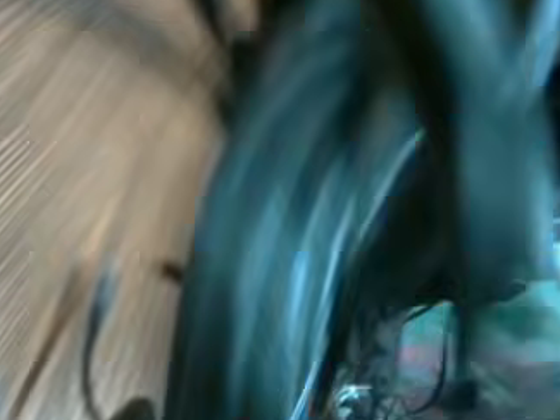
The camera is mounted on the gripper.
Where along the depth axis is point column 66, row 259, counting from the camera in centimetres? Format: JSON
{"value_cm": 31.8}
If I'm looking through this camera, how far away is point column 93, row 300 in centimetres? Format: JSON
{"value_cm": 32.1}
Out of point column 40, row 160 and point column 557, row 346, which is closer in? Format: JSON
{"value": "point column 40, row 160"}
